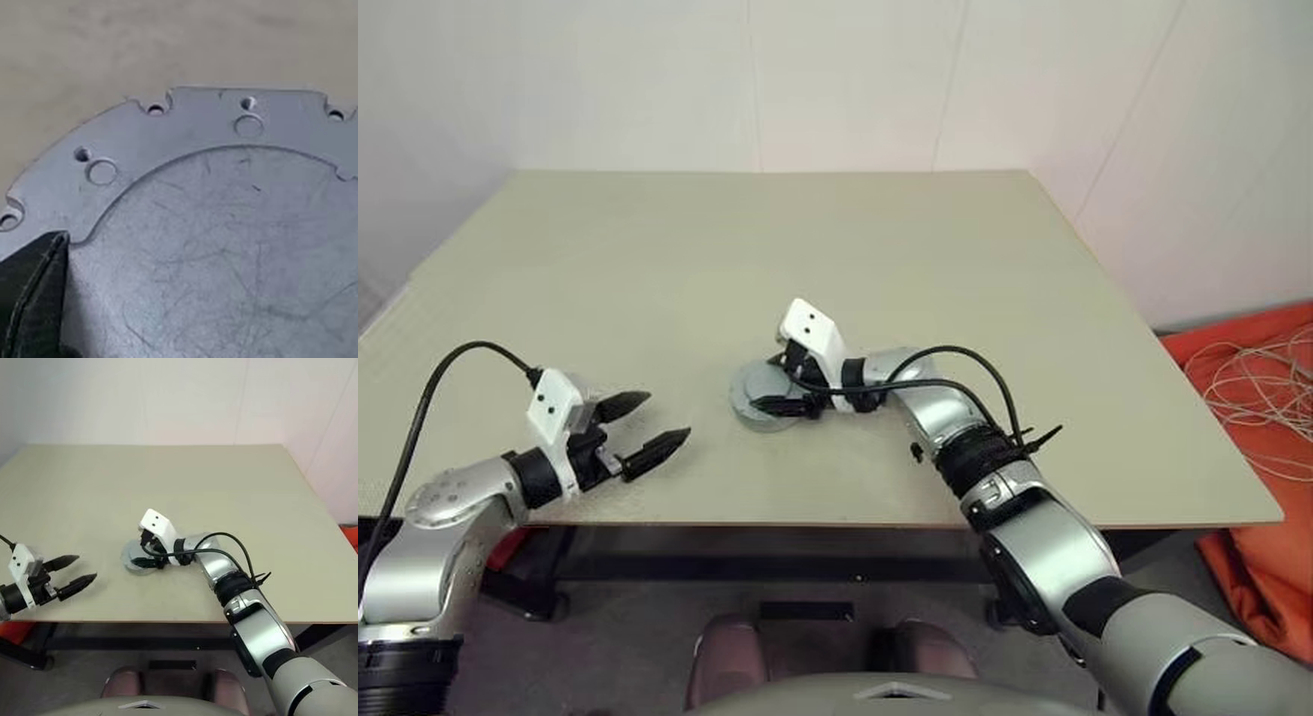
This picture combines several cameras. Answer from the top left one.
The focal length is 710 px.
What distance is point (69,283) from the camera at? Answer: 101 mm
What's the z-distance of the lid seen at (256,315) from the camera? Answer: 97 mm
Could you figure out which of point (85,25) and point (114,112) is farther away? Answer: Point (85,25)
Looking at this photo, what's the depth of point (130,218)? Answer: 107 mm
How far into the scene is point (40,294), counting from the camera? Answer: 88 mm
